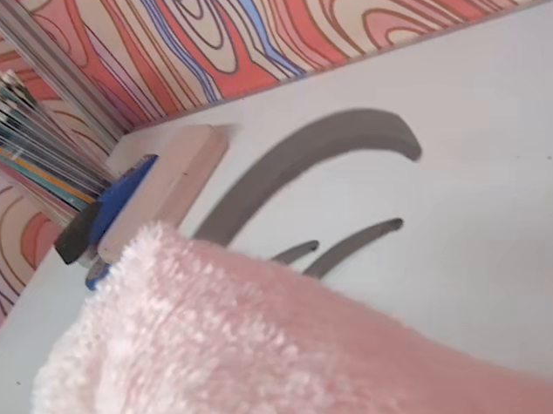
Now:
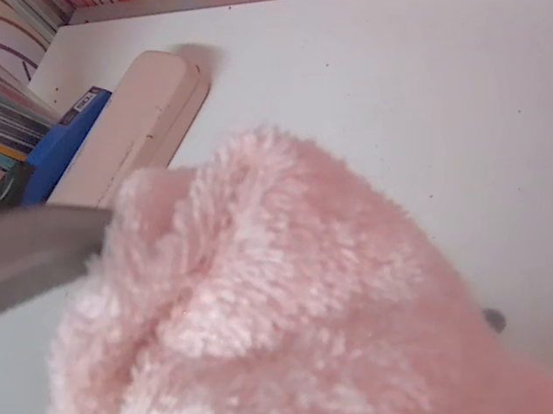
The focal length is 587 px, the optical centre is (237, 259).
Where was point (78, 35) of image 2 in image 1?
[135, 137]
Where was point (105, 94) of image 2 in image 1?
[153, 157]
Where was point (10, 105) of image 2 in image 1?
[89, 166]
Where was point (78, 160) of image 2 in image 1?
[133, 199]
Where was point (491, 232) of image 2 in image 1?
[399, 182]
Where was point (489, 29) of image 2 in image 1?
[403, 78]
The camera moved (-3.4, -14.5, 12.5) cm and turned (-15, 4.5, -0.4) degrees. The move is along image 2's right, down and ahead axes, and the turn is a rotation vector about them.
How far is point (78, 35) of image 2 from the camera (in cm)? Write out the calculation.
In image 1: (135, 137)
Lens distortion: small, but non-square pixels can throw off triangulation
Depth by eye: about 60.2 cm
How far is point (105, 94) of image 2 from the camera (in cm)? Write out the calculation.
In image 1: (153, 157)
Lens distortion: small, but non-square pixels can throw off triangulation
Depth by eye: about 45.5 cm
